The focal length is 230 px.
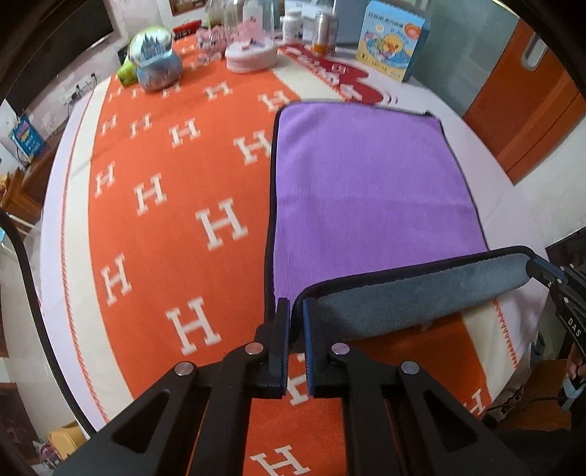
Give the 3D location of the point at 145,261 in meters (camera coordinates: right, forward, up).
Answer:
(-0.166, 0.217, -0.015)

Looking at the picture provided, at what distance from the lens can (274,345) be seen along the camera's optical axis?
0.078 m

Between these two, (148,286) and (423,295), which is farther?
(148,286)

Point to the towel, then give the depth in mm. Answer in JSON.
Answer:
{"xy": [366, 190], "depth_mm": 243}

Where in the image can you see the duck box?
(392, 40)

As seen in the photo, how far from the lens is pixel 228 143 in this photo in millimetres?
269

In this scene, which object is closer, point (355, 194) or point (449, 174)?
point (355, 194)

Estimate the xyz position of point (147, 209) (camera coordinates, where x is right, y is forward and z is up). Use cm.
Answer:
(-18.0, 23.7, 4.8)

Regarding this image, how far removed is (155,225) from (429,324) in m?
0.329

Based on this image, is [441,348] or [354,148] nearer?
[441,348]

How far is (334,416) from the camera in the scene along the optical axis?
6.80 inches

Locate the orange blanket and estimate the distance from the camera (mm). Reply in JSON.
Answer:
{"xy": [154, 220], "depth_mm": 233}

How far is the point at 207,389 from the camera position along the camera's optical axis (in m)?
0.060

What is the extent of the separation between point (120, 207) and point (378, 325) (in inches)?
12.87

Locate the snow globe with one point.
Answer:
(157, 65)

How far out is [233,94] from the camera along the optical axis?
0.308 meters

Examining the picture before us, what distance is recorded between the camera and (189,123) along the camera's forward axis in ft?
0.934

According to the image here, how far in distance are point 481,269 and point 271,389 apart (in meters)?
0.195

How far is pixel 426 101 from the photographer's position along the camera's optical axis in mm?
334

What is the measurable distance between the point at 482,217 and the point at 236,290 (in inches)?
14.02

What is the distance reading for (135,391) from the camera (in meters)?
0.169
